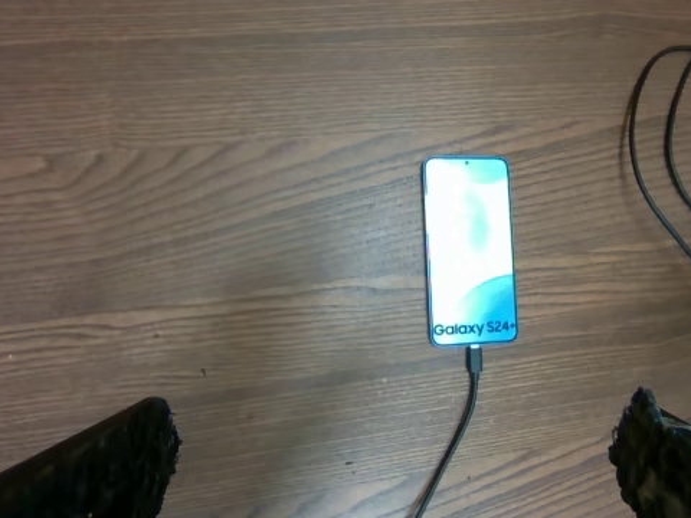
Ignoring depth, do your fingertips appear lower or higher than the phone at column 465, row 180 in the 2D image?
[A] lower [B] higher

A

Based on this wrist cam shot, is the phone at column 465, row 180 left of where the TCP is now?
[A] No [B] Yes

A

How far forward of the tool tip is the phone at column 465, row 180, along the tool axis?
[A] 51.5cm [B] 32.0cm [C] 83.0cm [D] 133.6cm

B

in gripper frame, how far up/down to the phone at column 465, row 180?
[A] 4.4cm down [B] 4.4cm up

A

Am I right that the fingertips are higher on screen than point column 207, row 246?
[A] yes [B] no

B

